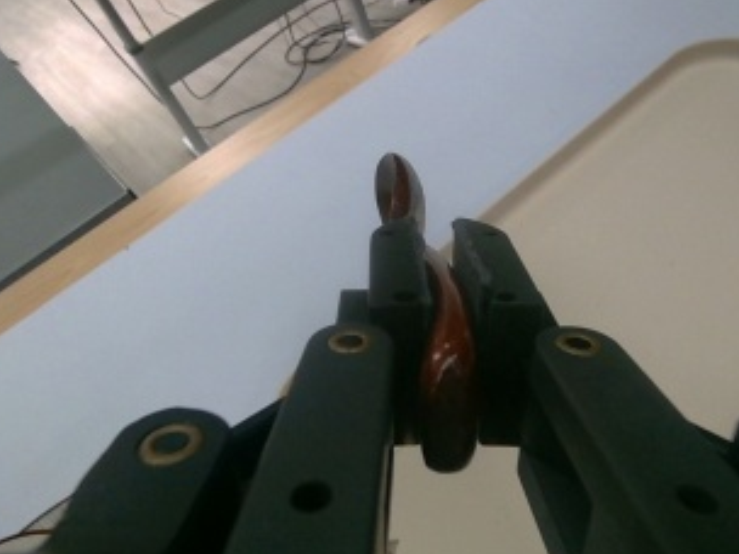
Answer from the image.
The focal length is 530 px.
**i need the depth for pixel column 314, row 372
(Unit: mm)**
~71 millimeters

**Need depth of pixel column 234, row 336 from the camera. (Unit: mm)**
~324 millimeters

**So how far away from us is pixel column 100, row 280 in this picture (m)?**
~0.408 meters

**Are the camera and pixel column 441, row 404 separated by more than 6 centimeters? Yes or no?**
Yes

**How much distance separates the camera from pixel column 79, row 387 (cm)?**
~34.0 centimeters

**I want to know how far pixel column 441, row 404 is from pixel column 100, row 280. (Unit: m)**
~0.388 meters

